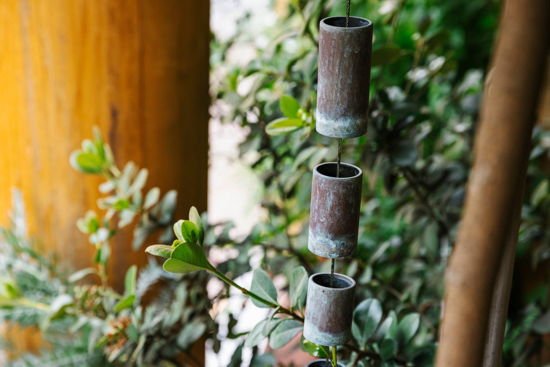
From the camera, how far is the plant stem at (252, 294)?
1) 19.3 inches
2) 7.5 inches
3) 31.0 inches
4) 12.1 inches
1
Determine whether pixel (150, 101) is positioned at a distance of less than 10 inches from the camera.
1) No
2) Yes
1
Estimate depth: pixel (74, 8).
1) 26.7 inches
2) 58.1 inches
1
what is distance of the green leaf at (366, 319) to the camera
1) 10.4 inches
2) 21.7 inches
2
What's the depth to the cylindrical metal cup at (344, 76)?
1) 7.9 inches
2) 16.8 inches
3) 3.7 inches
2
